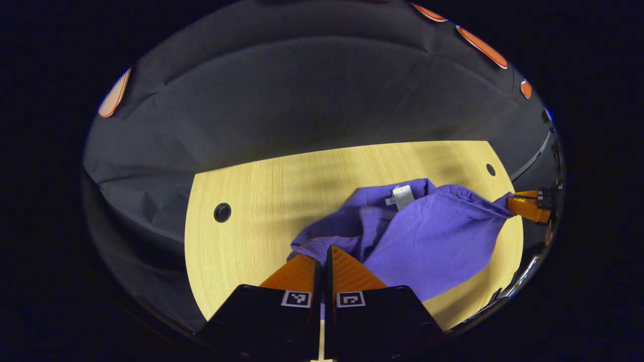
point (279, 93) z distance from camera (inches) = 7
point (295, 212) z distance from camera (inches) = 13
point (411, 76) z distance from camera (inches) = 6
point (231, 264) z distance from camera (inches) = 11
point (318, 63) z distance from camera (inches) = 5
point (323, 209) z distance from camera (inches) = 13
